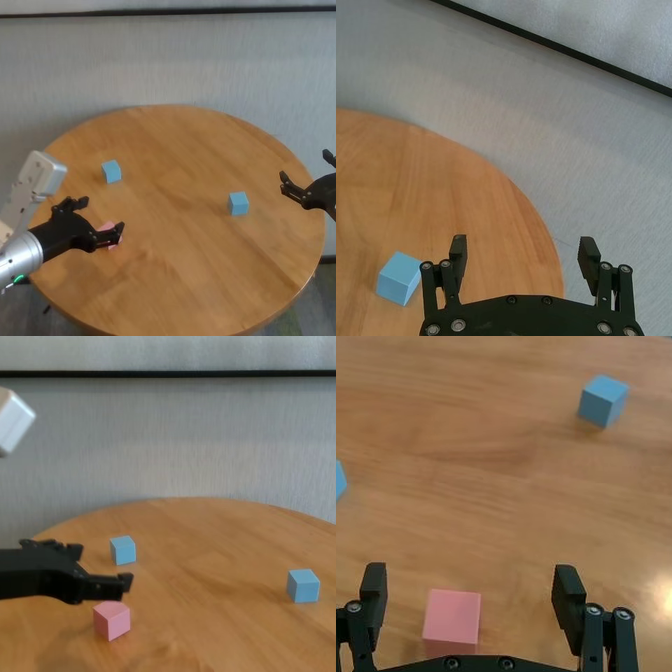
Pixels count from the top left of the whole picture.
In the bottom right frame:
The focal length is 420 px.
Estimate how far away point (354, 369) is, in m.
0.47
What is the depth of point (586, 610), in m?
0.15
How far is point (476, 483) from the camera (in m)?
0.34
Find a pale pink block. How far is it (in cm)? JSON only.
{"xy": [452, 618], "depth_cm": 23.7}
